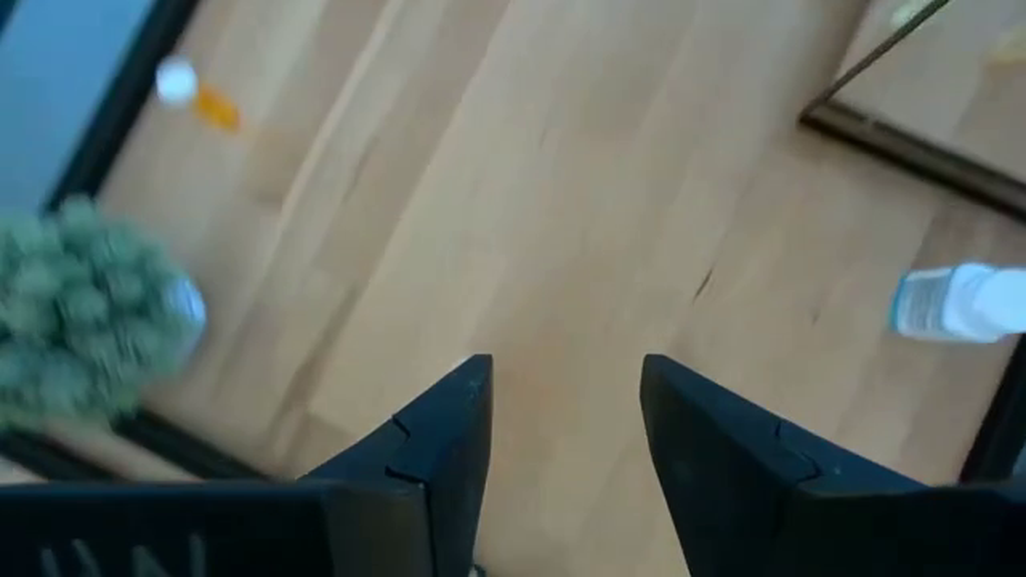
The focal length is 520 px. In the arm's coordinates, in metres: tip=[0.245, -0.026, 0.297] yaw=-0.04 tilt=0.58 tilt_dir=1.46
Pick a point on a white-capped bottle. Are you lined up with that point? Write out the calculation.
White-capped bottle: at (959, 303)
Going straight down, the gripper lands at: (516, 404)
Gap right in the picture ≈ 0.275 m
Gap up in the picture ≈ 0.058 m
Picture right, in the arm's axes = (cos(yaw), sin(yaw)) = (cos(-0.04), sin(-0.04)) = (0.999, -0.040)
Picture up, in the arm's axes = (-sin(yaw), cos(yaw)) = (0.040, 0.999)
Move = gap right × picture right + gap up × picture up = 0.275 × (0.999, -0.040) + 0.058 × (0.040, 0.999) = (0.277, 0.047) m
New position = tip + move = (0.245, -0.026) + (0.277, 0.047) = (0.522, 0.021) m
Length of the move = √(0.277² + 0.047²) = 0.281 m
Lined up (within 0.02 m)? 0.281 ≥ 0.02, so no
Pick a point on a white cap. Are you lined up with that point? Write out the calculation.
White cap: at (177, 74)
Going straight down, the gripper lands at: (516, 404)
Gap right in the picture ≈ -0.258 m
Gap up in the picture ≈ 0.242 m
Picture right, in the arm's axes = (cos(yaw), sin(yaw)) = (cos(-0.04), sin(-0.04)) = (0.999, -0.040)
Picture up, in the arm's axes = (-sin(yaw), cos(yaw)) = (0.040, 0.999)
Move = gap right × picture right + gap up × picture up = -0.258 × (0.999, -0.040) + 0.242 × (0.040, 0.999) = (-0.248, 0.252) m
New position = tip + move = (0.245, -0.026) + (-0.248, 0.252) = (-0.003, 0.226) m
Length of the move = √((-0.248)² + 0.252²) = 0.354 m
Lined up (within 0.02 m)? 0.354 ≥ 0.02, so no
